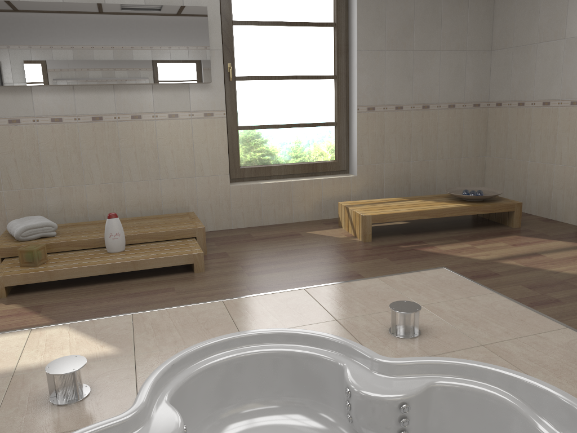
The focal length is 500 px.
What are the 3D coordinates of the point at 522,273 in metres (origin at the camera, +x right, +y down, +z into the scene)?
(1.48, 0.36, 3.18)

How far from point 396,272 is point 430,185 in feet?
7.10

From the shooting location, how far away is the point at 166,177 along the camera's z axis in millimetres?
4322

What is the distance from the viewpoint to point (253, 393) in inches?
95.2

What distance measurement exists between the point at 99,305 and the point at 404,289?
5.85ft

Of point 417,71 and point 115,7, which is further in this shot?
point 417,71

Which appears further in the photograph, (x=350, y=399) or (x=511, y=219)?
(x=511, y=219)

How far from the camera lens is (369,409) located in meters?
2.01

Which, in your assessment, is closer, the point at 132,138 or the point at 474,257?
the point at 474,257

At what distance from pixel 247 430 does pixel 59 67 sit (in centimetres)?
304

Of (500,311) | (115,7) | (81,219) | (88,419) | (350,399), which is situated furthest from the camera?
(81,219)

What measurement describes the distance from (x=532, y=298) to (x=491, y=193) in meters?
1.92

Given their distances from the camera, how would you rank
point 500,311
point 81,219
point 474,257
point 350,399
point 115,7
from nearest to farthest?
point 350,399, point 500,311, point 474,257, point 115,7, point 81,219

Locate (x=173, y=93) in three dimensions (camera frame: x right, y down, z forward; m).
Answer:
(-0.97, -1.03, 4.21)

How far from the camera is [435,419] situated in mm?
2095

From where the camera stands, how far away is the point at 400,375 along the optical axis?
2108 millimetres

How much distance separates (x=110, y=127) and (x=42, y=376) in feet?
8.10

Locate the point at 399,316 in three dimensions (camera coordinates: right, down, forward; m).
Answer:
(0.53, 0.47, 2.36)

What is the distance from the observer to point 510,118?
494 centimetres

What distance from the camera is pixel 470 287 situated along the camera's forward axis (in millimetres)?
2975

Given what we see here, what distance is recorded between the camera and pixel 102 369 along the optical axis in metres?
2.16

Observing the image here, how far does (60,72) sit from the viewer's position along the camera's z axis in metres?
3.83

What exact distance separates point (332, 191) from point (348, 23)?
160 cm
